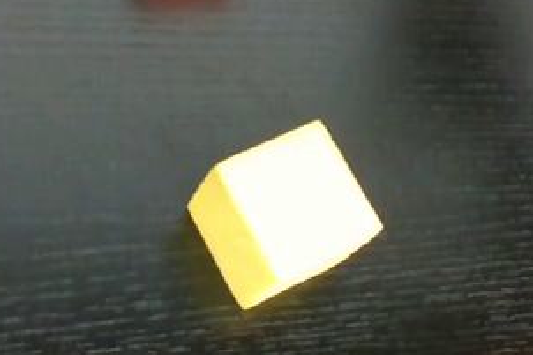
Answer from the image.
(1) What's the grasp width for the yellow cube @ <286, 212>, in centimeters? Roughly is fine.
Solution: Something like 5 centimeters.
